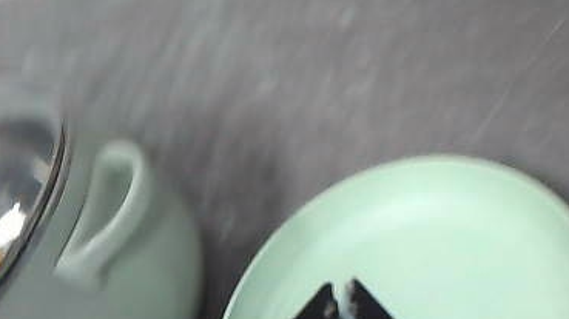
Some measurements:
- Is the plate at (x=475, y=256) leftward or rightward of the gripper?
(A) right (B) left
- A
- Distance from the jaw tips to the plate along the approach axis?
(A) 5.3 centimetres (B) 10.3 centimetres (C) 38.9 centimetres (D) 20.0 centimetres
- D
